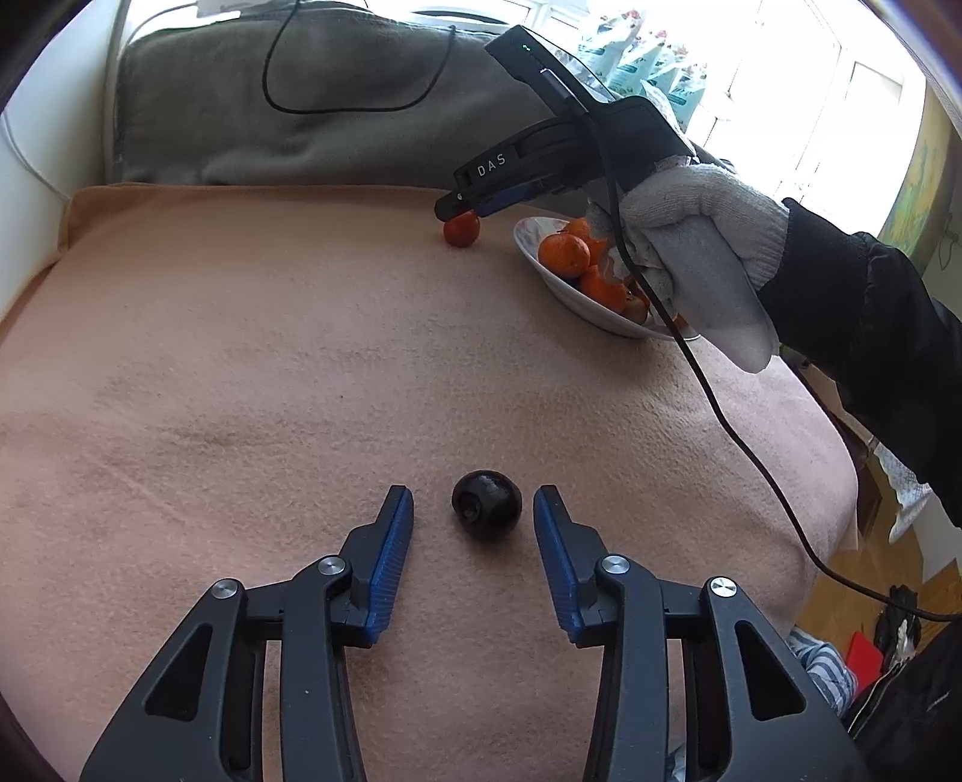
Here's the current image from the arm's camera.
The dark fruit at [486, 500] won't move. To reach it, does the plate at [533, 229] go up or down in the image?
Down
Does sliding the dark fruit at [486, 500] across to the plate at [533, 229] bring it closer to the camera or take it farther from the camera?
Farther
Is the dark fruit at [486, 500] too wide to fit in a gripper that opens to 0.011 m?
Yes
